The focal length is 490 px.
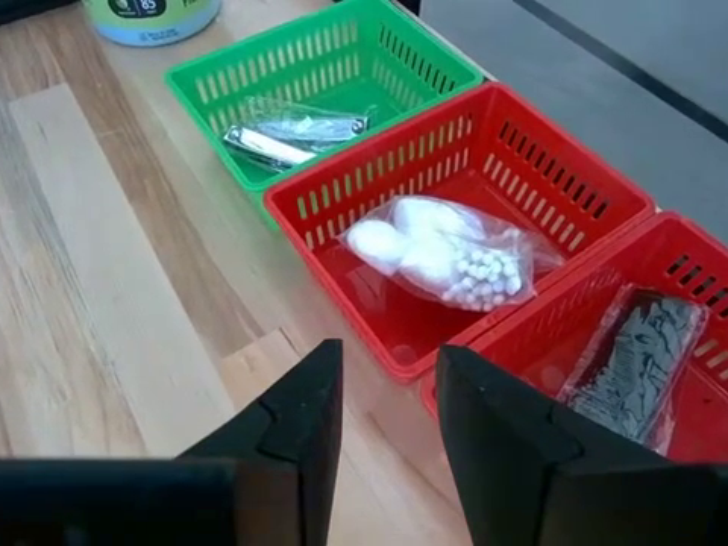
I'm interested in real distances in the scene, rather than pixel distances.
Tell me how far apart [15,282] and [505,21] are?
196.3 centimetres

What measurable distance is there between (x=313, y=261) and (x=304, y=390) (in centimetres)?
13.7

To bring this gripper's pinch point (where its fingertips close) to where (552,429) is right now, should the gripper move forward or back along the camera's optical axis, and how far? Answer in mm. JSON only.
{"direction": "back", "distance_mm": 42}

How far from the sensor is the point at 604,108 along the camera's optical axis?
1595mm

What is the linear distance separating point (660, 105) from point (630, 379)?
1716 mm

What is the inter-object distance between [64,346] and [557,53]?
6.186ft

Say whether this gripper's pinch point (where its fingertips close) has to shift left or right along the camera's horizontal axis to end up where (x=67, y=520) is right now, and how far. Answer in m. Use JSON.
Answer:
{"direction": "left", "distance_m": 0.028}

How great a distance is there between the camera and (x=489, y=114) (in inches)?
11.21

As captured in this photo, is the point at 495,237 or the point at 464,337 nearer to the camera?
the point at 464,337

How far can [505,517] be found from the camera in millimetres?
72

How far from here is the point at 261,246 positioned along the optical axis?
0.939ft

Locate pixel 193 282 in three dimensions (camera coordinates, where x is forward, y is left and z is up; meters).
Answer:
(0.272, 0.096, -0.006)

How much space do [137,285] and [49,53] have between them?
0.246m

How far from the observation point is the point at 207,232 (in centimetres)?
29.1

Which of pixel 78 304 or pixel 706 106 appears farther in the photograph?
pixel 706 106

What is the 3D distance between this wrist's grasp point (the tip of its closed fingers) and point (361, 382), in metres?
0.139

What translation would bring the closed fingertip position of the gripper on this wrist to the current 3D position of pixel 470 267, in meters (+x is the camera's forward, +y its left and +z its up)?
(0.103, -0.039, 0.021)

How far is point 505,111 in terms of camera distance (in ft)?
0.907

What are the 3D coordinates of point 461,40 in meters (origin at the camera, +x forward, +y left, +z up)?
(1.786, -0.350, 0.839)

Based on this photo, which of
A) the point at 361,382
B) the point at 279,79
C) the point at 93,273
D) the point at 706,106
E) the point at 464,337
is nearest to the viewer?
the point at 464,337

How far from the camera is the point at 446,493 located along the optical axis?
219mm

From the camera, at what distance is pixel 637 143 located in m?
1.515

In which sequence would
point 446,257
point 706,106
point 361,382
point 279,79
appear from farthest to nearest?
1. point 706,106
2. point 279,79
3. point 361,382
4. point 446,257

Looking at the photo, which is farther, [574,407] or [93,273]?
[93,273]

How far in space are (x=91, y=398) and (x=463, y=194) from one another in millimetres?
234

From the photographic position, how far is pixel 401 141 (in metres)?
0.263

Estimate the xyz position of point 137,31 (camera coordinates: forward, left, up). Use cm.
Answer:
(37.0, 17.5, 18.6)
